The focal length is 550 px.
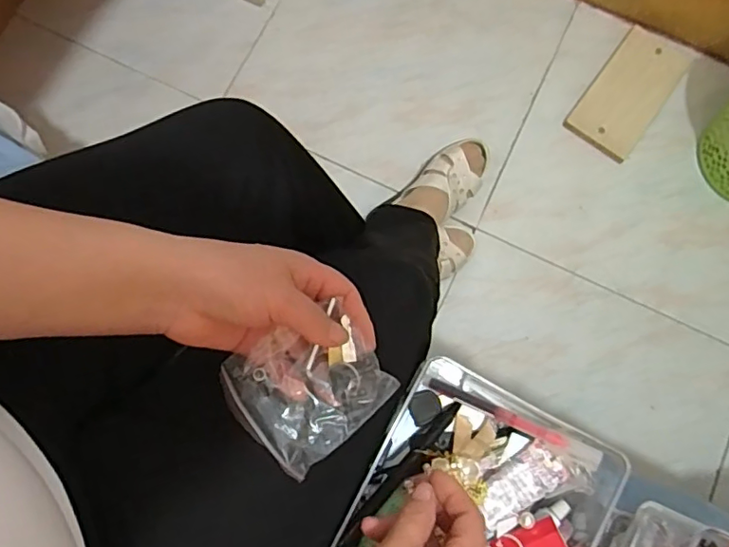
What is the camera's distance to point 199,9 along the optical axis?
102.1 centimetres

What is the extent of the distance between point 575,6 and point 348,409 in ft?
3.35

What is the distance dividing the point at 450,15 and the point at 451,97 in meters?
0.17

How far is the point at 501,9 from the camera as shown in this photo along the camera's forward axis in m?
1.05

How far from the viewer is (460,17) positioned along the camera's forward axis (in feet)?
3.43

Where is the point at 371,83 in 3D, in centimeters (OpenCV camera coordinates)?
(1.3, -34.5, 100.5)

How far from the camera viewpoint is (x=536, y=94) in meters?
1.01

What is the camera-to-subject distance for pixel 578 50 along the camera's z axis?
1036 mm

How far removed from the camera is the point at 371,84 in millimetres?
1005

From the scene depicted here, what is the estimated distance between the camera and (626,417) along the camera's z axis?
889mm

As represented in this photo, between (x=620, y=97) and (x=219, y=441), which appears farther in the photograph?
(x=620, y=97)

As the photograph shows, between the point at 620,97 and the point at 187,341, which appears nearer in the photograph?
the point at 187,341

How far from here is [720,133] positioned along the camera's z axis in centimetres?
92.5

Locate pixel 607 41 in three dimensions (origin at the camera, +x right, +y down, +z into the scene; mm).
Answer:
(454, -435, 1039)

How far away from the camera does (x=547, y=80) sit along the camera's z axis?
102.0 centimetres

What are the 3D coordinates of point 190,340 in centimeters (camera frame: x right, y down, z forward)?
(-10.2, 3.9, 32.5)

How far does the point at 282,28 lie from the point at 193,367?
31.59 inches

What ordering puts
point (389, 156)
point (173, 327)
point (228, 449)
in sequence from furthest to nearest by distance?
1. point (389, 156)
2. point (228, 449)
3. point (173, 327)

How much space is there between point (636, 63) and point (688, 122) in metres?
0.15

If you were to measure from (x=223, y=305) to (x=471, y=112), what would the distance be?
2.650ft

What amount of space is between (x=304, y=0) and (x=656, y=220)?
749 mm

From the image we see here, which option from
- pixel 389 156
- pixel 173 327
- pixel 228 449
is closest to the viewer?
pixel 173 327

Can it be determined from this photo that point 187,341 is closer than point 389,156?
Yes
